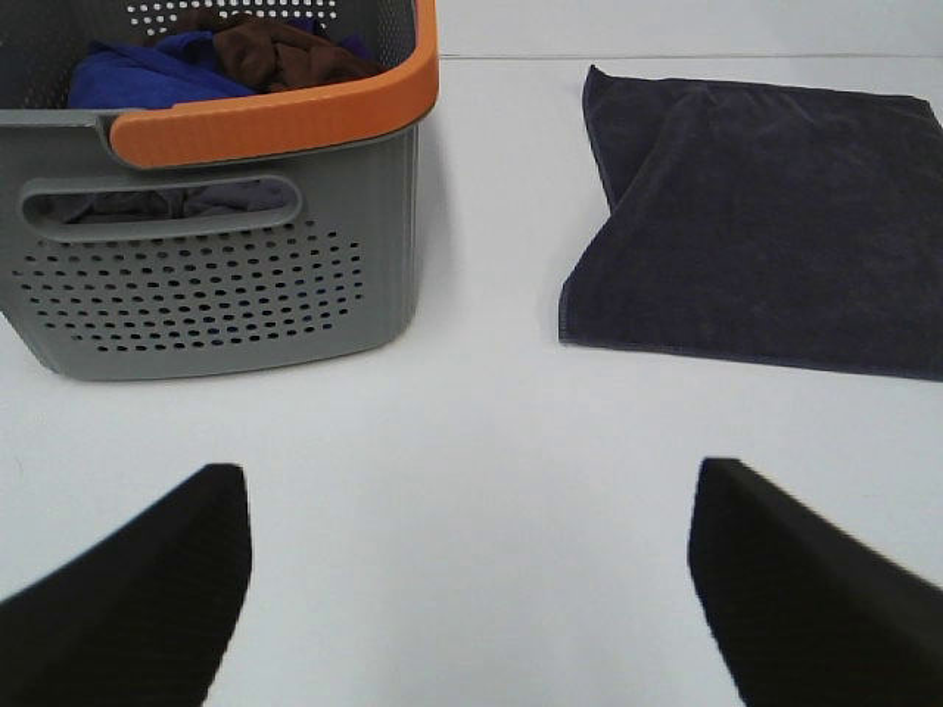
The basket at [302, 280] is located 290 mm from the end effector's fingertips.
